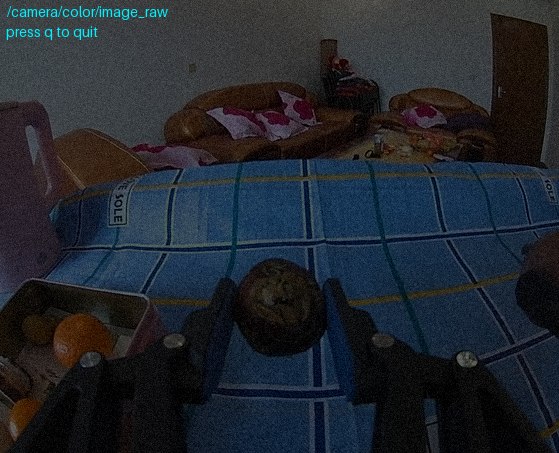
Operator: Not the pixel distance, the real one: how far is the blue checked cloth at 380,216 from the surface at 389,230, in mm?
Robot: 18 millimetres
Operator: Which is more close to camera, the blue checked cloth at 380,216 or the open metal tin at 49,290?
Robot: the open metal tin
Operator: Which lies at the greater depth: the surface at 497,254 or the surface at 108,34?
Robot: the surface at 108,34
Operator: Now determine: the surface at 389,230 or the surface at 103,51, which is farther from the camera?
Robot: the surface at 103,51
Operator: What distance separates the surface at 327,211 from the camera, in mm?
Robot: 302 millimetres
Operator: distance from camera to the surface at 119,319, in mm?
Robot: 190 millimetres
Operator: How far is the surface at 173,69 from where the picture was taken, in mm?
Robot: 2113 millimetres
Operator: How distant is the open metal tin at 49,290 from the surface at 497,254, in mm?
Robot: 443 millimetres
